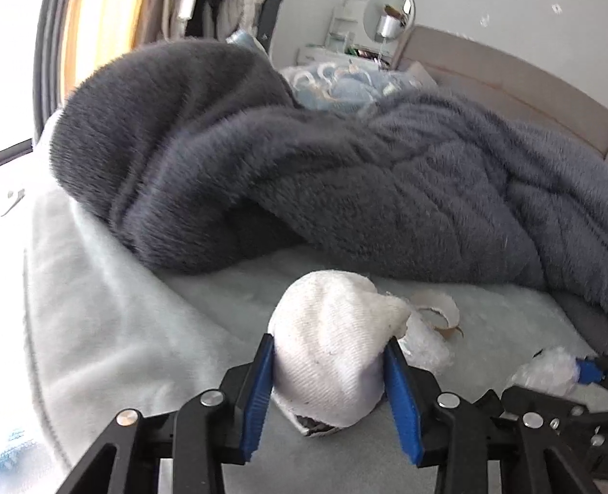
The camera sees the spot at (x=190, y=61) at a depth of 19.5 cm.
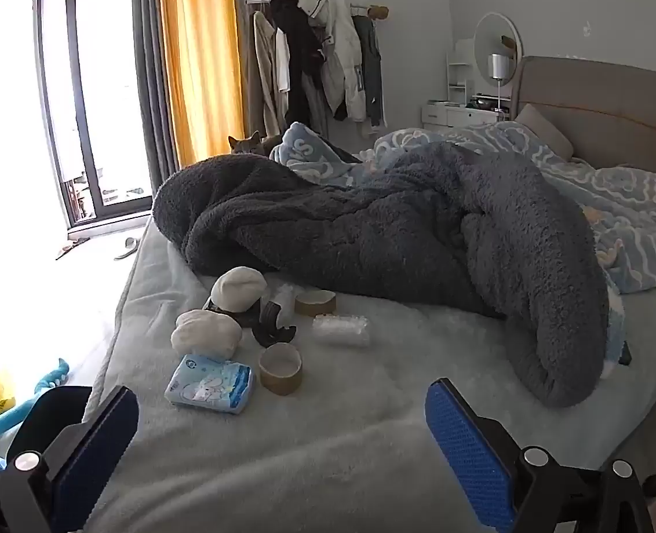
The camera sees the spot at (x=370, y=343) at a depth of 39.0 cm.
